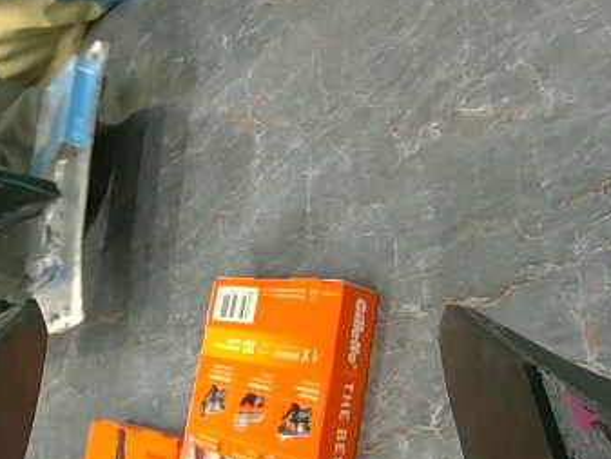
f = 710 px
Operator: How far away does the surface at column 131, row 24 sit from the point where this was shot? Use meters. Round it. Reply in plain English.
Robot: About 0.63 metres from the camera.
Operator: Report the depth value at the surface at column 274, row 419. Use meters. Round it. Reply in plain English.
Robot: I'd say 0.32 metres.
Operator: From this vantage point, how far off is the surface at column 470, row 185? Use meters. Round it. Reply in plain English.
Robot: Maybe 0.31 metres.
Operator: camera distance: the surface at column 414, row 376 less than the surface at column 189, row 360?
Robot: yes
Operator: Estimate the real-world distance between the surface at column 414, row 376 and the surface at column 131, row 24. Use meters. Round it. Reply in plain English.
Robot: It comes to 0.45 metres.
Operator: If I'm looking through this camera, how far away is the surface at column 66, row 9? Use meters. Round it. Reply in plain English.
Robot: 0.65 metres, roughly.
